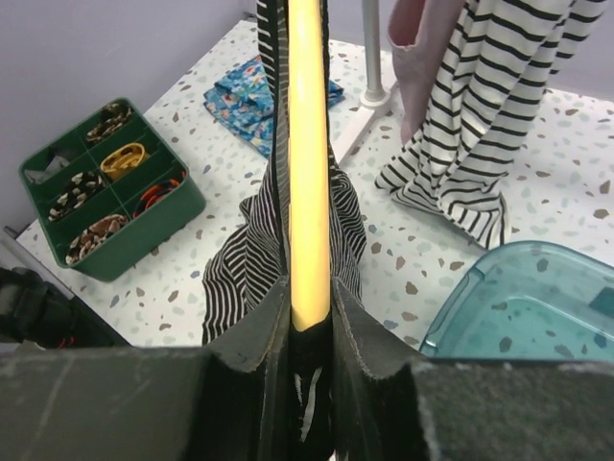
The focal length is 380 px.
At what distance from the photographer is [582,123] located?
576 millimetres

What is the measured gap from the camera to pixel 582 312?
0.44 m

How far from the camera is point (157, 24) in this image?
2.619 feet

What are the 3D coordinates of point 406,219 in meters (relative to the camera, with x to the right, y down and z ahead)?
(0.135, -0.025, 0.559)

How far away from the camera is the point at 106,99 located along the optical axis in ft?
2.54

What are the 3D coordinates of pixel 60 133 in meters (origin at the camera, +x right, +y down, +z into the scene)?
(-0.498, -0.201, 0.732)

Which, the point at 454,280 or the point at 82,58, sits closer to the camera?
the point at 454,280

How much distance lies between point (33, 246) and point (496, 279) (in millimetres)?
790

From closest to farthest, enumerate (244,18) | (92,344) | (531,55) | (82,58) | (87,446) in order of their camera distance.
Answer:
(87,446) → (531,55) → (92,344) → (82,58) → (244,18)

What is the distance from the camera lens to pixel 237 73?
29.69 inches

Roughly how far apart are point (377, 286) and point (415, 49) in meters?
0.29

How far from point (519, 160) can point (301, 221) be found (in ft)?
1.85

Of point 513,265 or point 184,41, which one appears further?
point 184,41

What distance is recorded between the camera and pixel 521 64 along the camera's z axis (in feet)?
1.14

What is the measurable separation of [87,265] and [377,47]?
54.3 centimetres

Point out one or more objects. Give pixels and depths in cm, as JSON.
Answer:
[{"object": "green compartment tray", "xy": [135, 235], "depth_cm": 57.8}, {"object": "blue floral cloth", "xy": [260, 96], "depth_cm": 67.6}, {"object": "translucent teal bin", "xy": [537, 318], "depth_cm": 45.5}, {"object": "bold-striped garment", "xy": [451, 206], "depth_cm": 47.8}]

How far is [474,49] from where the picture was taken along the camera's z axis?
38.3 cm

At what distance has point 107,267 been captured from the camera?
0.58 meters
